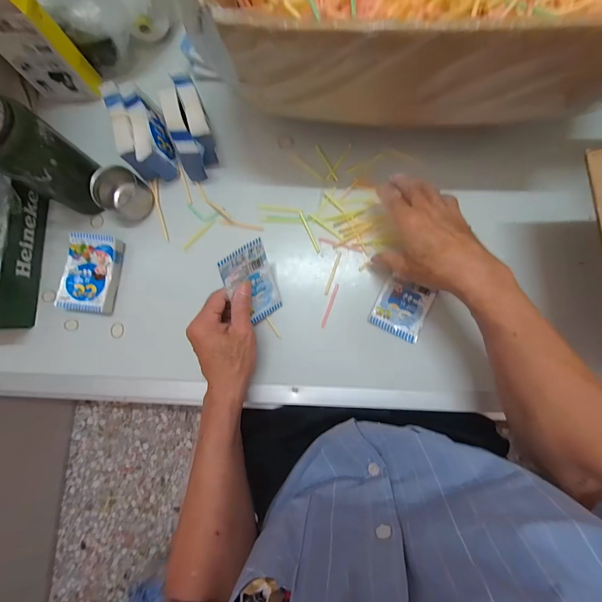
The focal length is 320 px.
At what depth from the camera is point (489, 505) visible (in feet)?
0.735

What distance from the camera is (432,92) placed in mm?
321

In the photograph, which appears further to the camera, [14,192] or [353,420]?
[14,192]

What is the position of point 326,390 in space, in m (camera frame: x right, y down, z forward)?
(0.034, 0.121, 0.433)

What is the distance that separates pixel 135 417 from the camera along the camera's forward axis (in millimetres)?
1099

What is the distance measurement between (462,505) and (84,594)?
4.742ft

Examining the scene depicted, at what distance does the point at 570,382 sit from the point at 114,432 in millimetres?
1247

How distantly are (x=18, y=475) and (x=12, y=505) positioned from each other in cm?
4.5

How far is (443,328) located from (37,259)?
0.577 metres

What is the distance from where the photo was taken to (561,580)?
0.166 m

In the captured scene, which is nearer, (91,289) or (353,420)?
(353,420)

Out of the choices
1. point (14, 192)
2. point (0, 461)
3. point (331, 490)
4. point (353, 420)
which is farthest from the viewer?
point (0, 461)

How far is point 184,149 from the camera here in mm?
408

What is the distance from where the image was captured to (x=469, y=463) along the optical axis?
288 millimetres

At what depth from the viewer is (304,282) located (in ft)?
1.468

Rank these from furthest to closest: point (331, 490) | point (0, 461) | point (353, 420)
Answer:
point (0, 461), point (353, 420), point (331, 490)

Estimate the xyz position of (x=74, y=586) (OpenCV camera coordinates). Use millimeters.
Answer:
(-746, 943, 1072)

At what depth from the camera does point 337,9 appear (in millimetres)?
292

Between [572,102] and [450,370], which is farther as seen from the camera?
[450,370]

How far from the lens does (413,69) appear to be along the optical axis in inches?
11.54

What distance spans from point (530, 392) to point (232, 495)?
313 millimetres

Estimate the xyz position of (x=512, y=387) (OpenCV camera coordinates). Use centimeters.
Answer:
(20.3, 8.3, 30.7)

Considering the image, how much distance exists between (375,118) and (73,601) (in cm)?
162.8
